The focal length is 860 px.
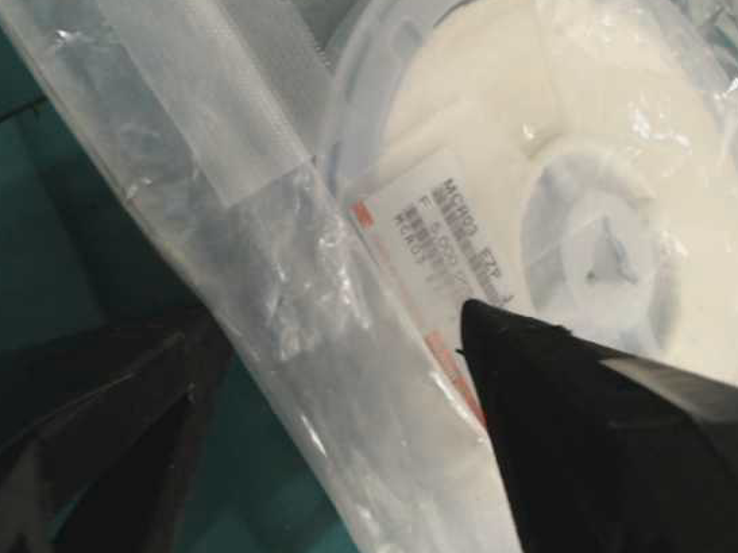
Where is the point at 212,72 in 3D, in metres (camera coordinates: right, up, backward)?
(-0.029, 0.037, -0.157)

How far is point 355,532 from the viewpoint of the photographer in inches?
6.84

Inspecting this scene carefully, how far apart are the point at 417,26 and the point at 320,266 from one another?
0.187ft

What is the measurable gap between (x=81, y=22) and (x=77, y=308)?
4.9 centimetres

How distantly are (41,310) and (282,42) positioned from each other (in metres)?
0.071

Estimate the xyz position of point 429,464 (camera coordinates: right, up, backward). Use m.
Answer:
(0.013, -0.040, -0.181)

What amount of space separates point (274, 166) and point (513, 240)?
6.2 centimetres

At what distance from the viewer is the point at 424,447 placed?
0.180 metres

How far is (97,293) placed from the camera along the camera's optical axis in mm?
147

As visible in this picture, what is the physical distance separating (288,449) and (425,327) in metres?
0.038

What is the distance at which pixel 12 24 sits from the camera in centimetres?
14.0

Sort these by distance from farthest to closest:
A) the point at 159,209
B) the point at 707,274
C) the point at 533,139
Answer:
the point at 707,274 → the point at 533,139 → the point at 159,209

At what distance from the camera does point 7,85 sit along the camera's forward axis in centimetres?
14.0

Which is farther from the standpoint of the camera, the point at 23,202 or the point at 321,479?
the point at 321,479

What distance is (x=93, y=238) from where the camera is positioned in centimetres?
14.7

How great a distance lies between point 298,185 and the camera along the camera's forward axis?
164 millimetres

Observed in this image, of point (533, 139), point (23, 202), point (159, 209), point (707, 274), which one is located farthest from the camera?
point (707, 274)

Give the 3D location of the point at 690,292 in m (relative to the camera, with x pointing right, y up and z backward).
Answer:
(0.088, -0.004, -0.236)

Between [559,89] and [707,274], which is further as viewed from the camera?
[707,274]

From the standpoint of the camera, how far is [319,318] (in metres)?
0.166

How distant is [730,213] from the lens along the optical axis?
24.9 centimetres

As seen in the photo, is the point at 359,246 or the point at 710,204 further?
the point at 710,204
